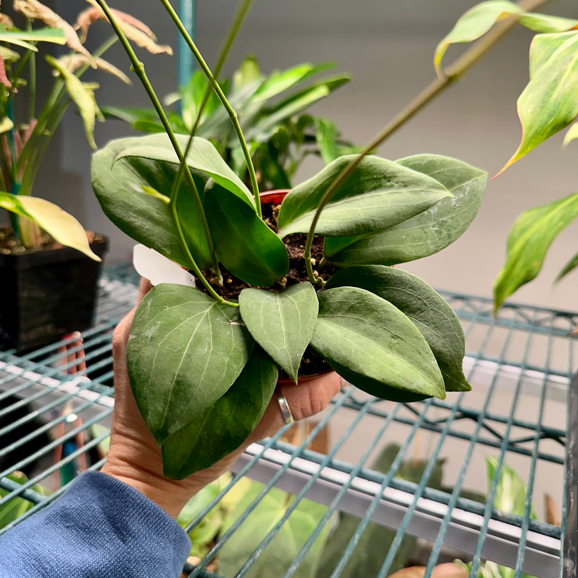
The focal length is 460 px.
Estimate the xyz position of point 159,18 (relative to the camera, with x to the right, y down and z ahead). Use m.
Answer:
(-0.37, -0.77, 1.31)

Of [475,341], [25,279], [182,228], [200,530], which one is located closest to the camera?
[182,228]

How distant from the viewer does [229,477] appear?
103 cm

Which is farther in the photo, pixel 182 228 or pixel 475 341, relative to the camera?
pixel 475 341

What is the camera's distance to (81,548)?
1.00ft

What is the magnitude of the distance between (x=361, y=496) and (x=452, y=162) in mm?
327

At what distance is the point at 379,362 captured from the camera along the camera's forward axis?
0.89 ft

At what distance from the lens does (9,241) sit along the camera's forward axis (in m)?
0.73

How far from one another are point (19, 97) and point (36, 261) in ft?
2.73

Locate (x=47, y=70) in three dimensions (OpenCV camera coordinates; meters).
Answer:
(-0.68, -0.62, 1.31)

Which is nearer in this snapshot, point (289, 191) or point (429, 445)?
point (289, 191)

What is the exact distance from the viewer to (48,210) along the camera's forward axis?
0.39 meters

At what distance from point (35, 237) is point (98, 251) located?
0.09 metres

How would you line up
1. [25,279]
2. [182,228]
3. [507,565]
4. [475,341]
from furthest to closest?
[475,341] → [25,279] → [507,565] → [182,228]

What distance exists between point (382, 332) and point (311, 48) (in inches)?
43.8

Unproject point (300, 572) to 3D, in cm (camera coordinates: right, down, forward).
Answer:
(2, 44, 72)

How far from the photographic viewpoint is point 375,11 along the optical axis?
1097 millimetres

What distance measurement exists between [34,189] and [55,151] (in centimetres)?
14

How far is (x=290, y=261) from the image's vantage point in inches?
15.3

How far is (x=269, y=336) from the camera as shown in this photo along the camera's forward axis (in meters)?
0.27

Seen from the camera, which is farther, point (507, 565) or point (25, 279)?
point (25, 279)

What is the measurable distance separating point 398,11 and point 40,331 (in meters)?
1.02

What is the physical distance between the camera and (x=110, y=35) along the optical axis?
54.2 inches
